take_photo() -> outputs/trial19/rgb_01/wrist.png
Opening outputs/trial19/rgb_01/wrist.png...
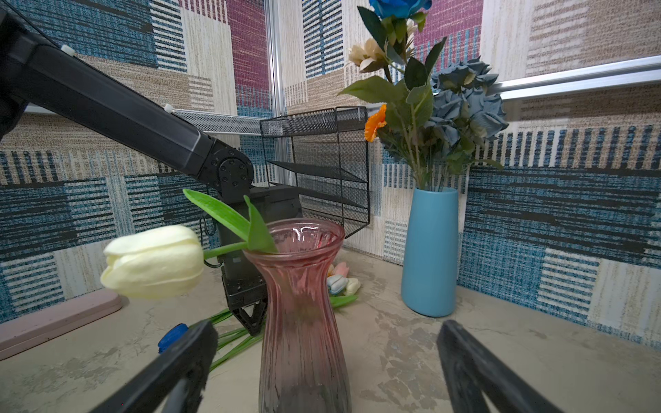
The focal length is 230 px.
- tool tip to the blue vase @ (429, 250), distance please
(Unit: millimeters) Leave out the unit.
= 357
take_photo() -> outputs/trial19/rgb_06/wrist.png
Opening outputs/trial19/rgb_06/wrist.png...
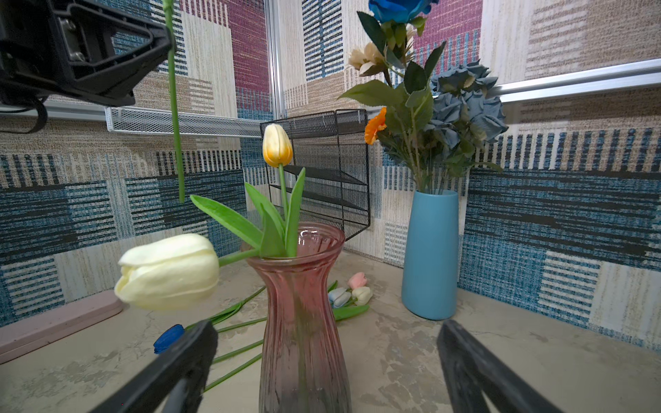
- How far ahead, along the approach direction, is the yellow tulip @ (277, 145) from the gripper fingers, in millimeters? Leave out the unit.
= 194
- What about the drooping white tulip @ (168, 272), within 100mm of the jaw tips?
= Yes
